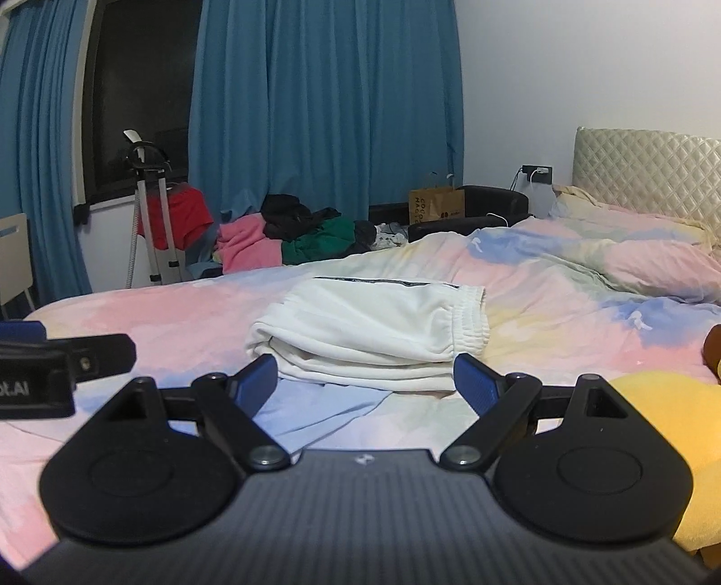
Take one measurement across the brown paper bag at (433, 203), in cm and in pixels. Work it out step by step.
Real size ≈ 29.8 cm
Edges: (409, 207), (464, 200)
Size in pixels = √((464 - 409)² + (207 - 200)²) = 55 px
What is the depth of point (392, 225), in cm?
178.5
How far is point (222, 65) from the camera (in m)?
1.398
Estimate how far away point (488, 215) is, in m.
1.485
